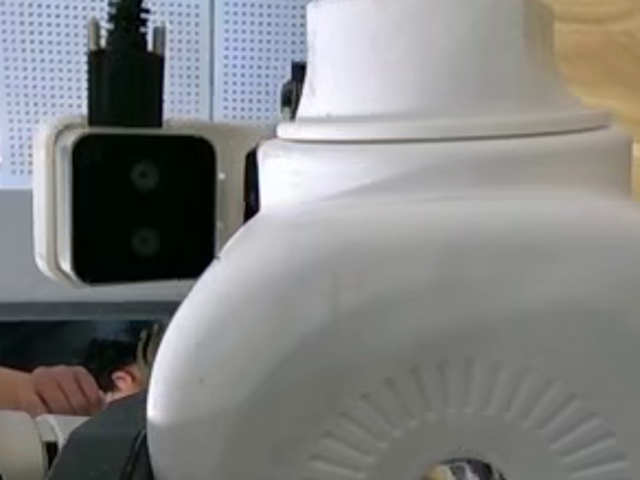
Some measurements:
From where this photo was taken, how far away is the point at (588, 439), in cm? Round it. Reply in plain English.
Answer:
Looking through the camera, the point at (588, 439) is about 7 centimetres away.
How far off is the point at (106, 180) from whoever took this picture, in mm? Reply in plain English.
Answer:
Looking through the camera, the point at (106, 180) is about 228 millimetres away.
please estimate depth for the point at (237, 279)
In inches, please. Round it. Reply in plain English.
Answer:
The camera is separated from the point at (237, 279) by 3 inches.
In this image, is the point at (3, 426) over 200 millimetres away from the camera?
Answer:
yes
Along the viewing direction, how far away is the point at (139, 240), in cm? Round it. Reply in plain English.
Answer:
The distance from the camera to the point at (139, 240) is 23 centimetres.
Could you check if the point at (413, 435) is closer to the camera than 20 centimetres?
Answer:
yes
